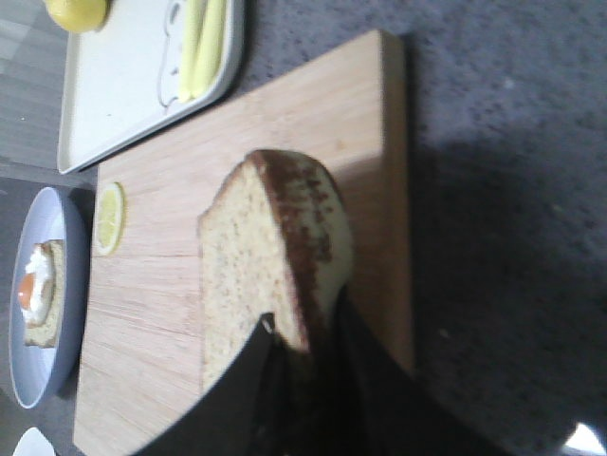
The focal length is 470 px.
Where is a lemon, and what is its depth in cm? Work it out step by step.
Location: (110, 201)
Edge pixels: (107, 254), (112, 182)
Size in pixels = sqrt((112 - 107)**2 + (254 - 182)**2) = 72 px
Physical size ~ 5.8 cm
Depth = focal length * physical size / size in pixels = 470 * 5.8 / 72 = 37.9 cm
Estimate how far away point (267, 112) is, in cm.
23.6
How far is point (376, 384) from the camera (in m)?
0.079
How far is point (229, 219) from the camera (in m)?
0.143
